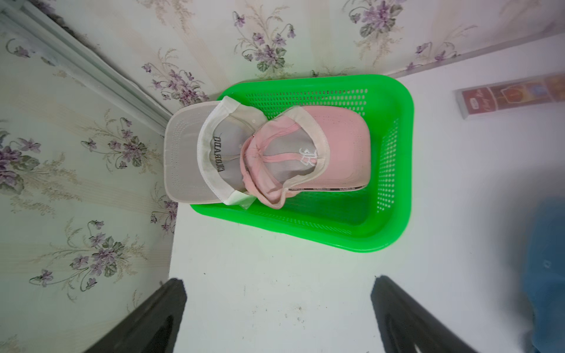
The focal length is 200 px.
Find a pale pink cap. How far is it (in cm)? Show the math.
Pixel: (309, 150)
Edge pixels: (241, 168), (369, 137)
Size in the image = √((369 − 241)² + (168 − 137)²) = 132 px
Actual size ≈ 25.0 cm
Distance from the camera = focal length × actual size / size in the image = 200 × 25.0 / 132 = 37.9 cm
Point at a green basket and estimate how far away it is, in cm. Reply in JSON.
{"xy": [356, 221], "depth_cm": 35.0}
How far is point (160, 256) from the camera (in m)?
0.49
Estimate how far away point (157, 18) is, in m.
0.35
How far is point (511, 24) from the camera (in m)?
0.37
